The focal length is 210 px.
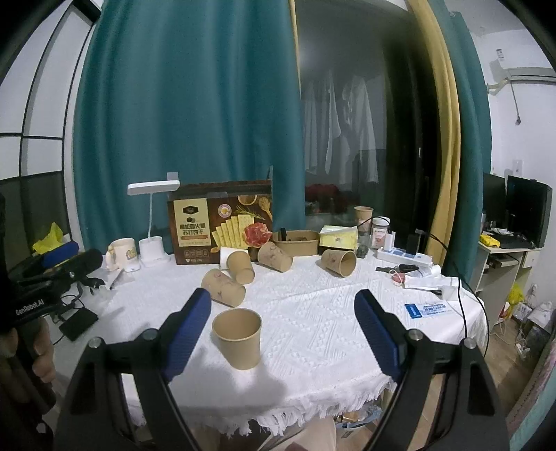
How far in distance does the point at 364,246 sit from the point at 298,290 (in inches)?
12.01

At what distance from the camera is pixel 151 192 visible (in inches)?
19.88

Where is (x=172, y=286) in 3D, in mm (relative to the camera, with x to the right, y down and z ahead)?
(-296, 147, 508)

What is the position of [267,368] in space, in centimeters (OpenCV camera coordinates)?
(-2.3, 21.6, 28.5)

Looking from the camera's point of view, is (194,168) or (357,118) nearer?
(194,168)

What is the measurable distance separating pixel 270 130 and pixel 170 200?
39.5 cm

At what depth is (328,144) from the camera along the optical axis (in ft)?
3.88

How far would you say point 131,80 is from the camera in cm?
47.7

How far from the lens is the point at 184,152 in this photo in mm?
638

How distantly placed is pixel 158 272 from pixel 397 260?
754 millimetres

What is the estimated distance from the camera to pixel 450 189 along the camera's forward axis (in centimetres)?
77.9

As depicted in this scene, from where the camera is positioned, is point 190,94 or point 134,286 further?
point 190,94

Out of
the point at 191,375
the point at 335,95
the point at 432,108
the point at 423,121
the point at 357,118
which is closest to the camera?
the point at 191,375

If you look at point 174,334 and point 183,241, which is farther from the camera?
point 183,241

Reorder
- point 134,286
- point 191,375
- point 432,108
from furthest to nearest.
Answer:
point 432,108, point 134,286, point 191,375

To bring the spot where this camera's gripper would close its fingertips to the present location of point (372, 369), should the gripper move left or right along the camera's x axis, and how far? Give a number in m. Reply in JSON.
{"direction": "right", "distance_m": 0.143}

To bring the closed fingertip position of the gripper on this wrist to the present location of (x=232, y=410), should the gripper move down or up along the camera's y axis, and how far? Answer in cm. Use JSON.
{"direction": "down", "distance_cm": 20.9}

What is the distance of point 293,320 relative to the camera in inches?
15.88

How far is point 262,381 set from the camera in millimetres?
261

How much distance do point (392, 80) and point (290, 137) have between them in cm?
102.7

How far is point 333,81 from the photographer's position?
3.609 ft

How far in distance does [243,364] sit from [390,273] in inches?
18.71

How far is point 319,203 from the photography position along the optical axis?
1189 mm

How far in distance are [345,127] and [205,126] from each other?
3.183 ft

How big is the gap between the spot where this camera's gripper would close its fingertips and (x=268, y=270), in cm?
49.7

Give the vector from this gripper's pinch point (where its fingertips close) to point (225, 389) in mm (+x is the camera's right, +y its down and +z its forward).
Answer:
(-84, 194, 111)

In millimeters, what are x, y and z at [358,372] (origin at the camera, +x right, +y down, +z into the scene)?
(119, 218, 264)
